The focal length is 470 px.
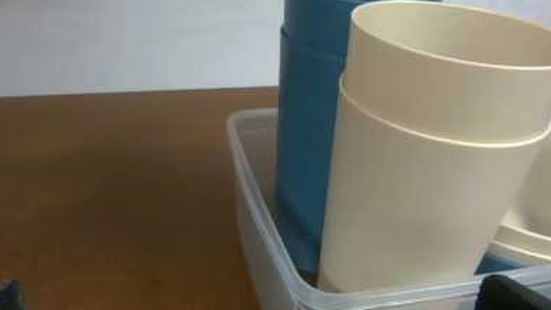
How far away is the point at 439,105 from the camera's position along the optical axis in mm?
173

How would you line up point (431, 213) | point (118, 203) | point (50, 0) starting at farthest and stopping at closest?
point (50, 0), point (118, 203), point (431, 213)

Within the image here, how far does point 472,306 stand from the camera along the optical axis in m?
0.230

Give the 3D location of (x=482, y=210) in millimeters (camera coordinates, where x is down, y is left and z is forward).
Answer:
(23, -87, 199)

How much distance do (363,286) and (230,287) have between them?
123 mm

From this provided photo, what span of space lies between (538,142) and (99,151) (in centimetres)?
40.4

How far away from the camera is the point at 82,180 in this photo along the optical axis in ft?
1.405

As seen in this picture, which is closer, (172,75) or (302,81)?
(302,81)

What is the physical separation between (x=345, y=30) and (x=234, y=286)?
7.65 inches

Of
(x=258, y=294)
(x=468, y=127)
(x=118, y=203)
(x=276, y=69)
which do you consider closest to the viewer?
(x=468, y=127)

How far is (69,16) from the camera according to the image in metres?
0.535

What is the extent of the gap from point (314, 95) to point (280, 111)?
1.63 inches

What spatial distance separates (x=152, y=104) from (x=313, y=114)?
1.127 ft

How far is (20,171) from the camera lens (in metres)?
0.432

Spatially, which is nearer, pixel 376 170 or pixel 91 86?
pixel 376 170

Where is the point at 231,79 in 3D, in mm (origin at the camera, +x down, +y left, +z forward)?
(-102, 60, 627)

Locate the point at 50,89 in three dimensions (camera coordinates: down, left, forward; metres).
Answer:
(-0.083, 0.284, 0.575)

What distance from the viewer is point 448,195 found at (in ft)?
0.633

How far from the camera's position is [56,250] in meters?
0.348

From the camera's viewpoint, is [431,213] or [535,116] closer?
[535,116]

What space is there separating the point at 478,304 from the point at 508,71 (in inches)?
3.70

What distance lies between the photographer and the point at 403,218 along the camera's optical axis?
20.7cm

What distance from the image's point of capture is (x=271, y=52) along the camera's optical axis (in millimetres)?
621
